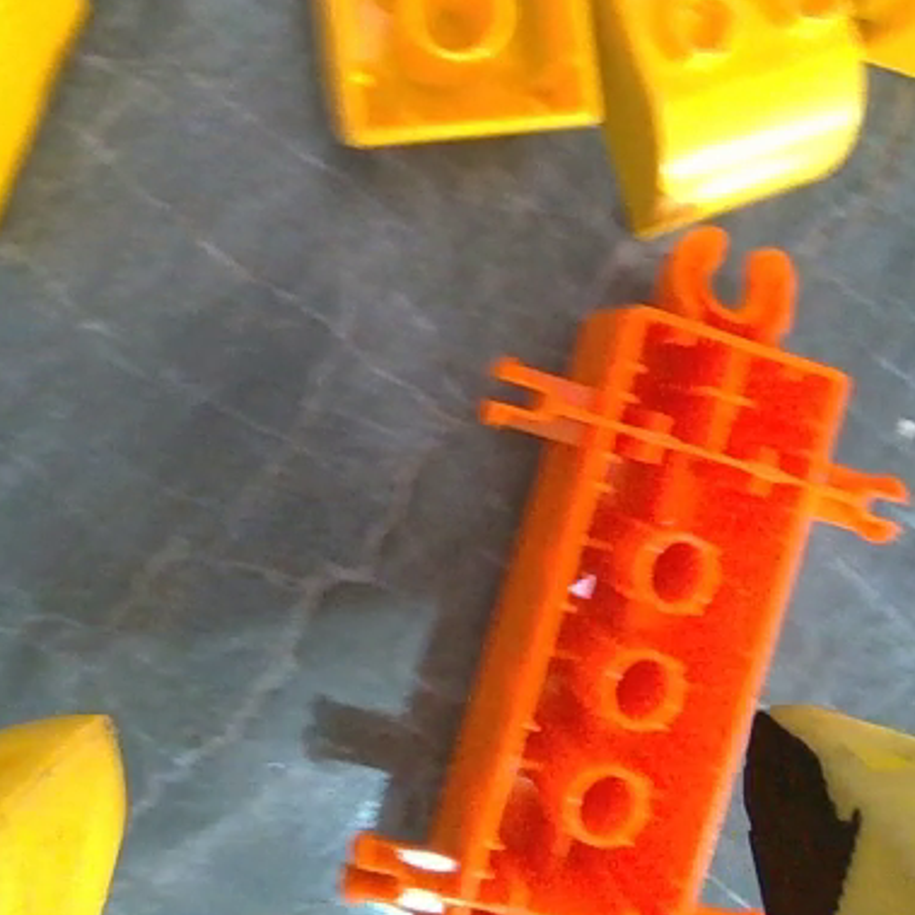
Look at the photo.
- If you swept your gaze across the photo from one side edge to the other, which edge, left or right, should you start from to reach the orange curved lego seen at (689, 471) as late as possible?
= left
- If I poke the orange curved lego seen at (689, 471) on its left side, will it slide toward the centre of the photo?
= no
